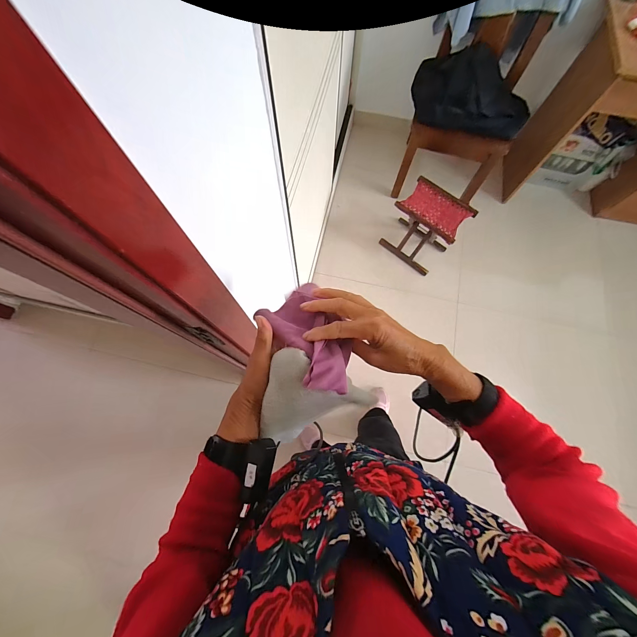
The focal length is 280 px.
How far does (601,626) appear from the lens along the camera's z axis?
138mm

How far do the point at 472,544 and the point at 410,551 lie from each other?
0.170 feet

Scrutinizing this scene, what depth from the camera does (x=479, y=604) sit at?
16.1 cm

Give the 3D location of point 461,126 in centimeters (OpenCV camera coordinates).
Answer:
(64.7, -86.9, 127.0)

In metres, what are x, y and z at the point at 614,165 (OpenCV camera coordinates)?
(1.611, -0.833, 1.524)

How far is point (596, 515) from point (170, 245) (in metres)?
0.449

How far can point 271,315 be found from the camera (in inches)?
14.11

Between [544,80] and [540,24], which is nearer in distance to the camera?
[540,24]

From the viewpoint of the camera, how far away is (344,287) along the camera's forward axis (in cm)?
171.3

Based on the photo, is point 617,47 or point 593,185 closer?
point 617,47

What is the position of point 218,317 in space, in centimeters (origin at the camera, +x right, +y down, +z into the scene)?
(-15.0, -0.2, 42.0)

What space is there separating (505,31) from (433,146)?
0.487m

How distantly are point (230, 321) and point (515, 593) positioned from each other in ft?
1.386

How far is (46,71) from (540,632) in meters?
0.390

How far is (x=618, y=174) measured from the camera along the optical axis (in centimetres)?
155.7

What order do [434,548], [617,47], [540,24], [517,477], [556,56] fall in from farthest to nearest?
1. [556,56]
2. [540,24]
3. [617,47]
4. [517,477]
5. [434,548]

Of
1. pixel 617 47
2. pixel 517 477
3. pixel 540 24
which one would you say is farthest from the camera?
pixel 540 24

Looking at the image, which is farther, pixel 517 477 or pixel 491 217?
pixel 491 217

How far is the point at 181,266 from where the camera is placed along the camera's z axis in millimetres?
303

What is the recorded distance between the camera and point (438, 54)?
1.340m

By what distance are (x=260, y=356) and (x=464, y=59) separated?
5.422 ft

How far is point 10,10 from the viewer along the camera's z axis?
0.127m

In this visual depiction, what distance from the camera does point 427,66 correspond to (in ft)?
4.514
